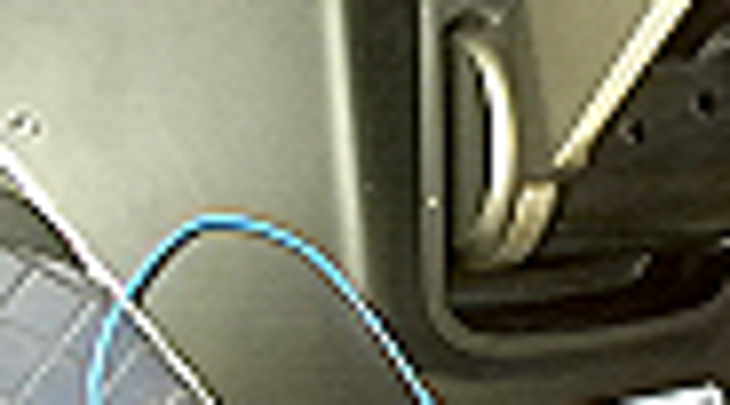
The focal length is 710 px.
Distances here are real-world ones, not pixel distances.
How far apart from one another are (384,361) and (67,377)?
365mm

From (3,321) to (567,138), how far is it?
1.636ft

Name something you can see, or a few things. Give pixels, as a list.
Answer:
- thin blue cable [99,353]

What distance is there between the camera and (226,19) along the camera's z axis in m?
0.38

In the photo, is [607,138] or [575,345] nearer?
[607,138]

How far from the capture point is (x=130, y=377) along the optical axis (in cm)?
62.6

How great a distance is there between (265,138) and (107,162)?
75 millimetres

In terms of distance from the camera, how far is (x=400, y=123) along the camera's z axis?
356mm

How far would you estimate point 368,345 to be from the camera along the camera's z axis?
0.36m

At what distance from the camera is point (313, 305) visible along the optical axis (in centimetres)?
35.3

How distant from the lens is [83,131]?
359 millimetres

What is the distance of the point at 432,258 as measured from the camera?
1.121ft

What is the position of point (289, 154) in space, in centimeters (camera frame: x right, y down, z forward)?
(-3.7, -2.4, 37.6)

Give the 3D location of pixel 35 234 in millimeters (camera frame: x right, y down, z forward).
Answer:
(-174, 18, 403)

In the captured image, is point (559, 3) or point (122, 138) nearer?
point (559, 3)

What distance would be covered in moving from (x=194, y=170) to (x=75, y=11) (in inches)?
3.51

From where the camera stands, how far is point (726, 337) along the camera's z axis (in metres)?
0.42

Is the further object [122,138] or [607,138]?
[122,138]
